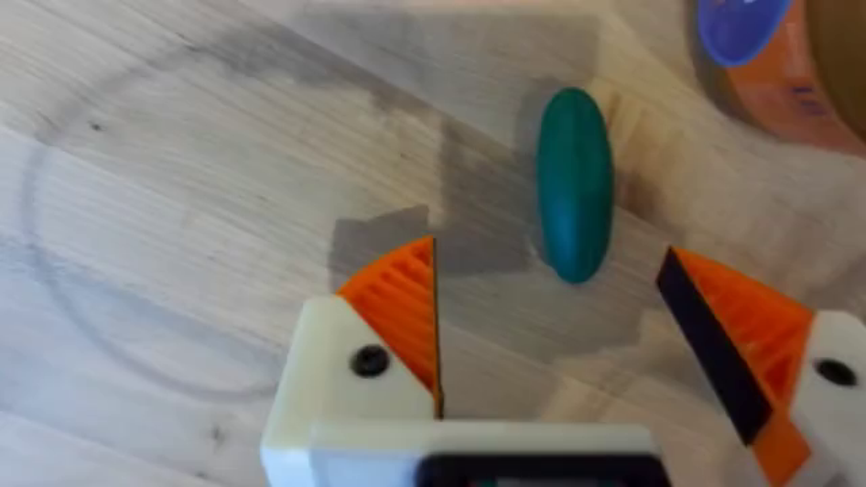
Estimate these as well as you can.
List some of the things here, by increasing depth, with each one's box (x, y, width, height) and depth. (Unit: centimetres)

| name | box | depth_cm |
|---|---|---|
| orange container | [697, 0, 169, 156] | 17.0 |
| green oval object | [537, 88, 77, 195] | 20.8 |

